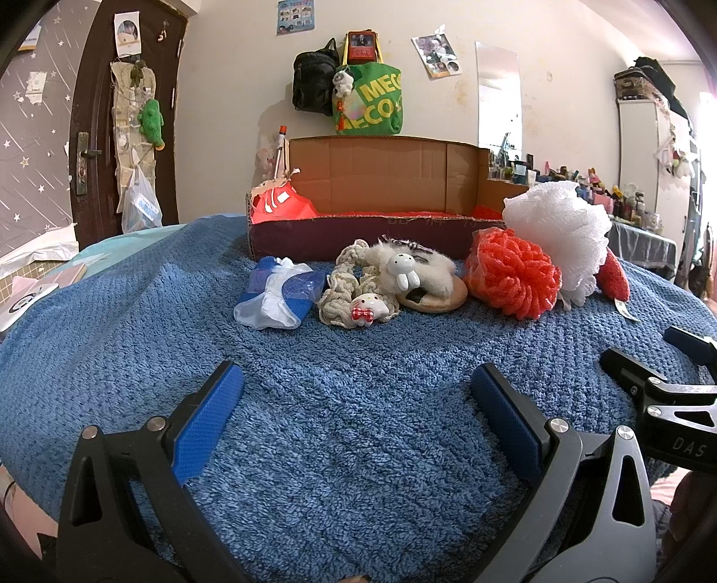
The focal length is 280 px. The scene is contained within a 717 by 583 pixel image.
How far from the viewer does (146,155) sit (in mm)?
968

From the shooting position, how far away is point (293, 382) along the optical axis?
108 mm

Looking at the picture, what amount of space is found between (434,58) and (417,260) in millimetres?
1559

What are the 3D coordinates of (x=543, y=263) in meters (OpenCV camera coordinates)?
(0.112, -0.013, 0.136)

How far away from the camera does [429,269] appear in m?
0.166

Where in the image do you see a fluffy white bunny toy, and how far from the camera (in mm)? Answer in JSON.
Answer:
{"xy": [408, 268], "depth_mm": 156}

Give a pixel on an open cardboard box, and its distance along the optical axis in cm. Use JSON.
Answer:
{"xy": [386, 180], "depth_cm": 46.3}

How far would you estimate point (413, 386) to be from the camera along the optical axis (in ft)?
0.348

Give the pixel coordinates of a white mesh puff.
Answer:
[556, 229]

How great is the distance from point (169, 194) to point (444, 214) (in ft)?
5.020

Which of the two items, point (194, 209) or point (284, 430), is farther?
point (194, 209)

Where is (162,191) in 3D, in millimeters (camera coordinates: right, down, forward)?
(-1081, -529, 1207)

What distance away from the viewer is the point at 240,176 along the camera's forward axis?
134.3cm

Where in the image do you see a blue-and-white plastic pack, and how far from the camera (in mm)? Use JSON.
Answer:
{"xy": [278, 294], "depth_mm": 153}

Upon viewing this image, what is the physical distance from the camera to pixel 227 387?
0.297ft

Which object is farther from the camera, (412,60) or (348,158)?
(412,60)

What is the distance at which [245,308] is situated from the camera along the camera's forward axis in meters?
0.144

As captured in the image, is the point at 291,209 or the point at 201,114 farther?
the point at 201,114

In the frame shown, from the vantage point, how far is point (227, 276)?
203 millimetres

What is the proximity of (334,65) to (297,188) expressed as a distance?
0.987 meters

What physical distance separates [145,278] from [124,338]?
11.7 centimetres

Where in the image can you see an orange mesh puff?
(511, 278)

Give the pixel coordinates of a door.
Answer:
(101, 108)
